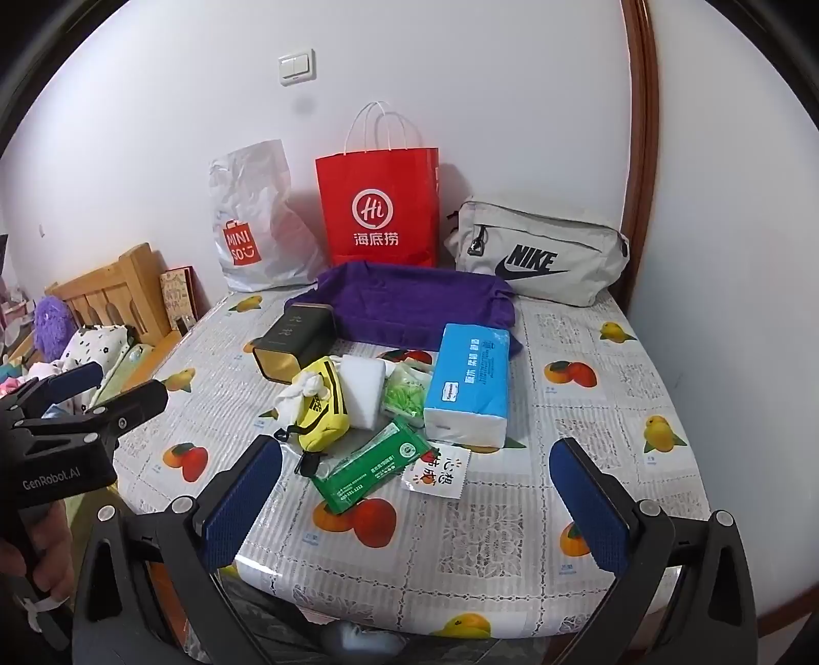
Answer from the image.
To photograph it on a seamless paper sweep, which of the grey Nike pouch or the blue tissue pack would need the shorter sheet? the blue tissue pack
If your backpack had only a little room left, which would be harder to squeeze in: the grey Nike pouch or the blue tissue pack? the grey Nike pouch
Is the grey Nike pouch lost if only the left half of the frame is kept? yes
